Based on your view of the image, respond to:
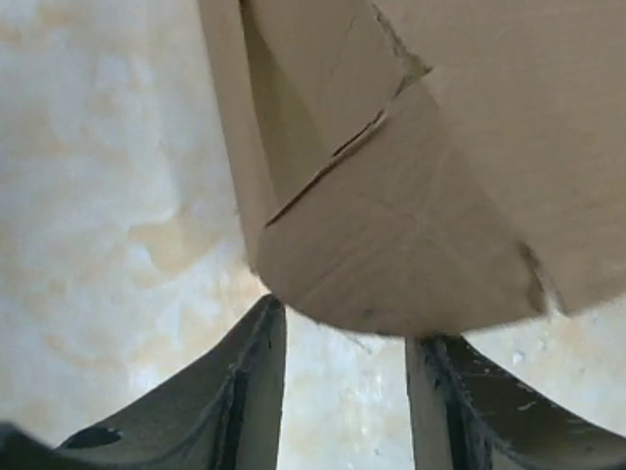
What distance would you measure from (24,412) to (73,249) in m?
0.072

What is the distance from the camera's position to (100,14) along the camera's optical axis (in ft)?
0.952

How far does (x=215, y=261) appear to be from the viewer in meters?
0.308

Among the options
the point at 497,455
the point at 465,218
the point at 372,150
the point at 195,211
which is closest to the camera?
the point at 497,455

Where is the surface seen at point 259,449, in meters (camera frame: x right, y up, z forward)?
(-0.009, -0.038, 0.115)

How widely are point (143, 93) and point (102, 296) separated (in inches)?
3.65

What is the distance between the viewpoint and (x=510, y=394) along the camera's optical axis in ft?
0.292

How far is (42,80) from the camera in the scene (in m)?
0.283

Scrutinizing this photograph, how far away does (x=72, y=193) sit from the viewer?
28.8cm

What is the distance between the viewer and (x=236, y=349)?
0.361 feet

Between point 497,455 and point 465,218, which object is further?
point 465,218

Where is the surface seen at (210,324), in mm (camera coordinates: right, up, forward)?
(-48, -42, 308)

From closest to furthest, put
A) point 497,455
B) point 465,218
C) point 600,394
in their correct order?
point 497,455, point 465,218, point 600,394

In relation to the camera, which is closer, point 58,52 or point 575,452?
point 575,452

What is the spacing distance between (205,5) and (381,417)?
0.218 metres

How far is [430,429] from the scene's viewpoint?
0.111 m

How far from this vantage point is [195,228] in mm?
305

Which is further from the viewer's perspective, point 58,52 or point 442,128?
point 58,52

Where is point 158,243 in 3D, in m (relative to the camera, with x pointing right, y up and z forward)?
(-0.070, -0.004, 0.300)

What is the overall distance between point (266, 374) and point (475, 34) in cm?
8.6

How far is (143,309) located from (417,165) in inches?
7.80

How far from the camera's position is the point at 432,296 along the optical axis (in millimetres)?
131
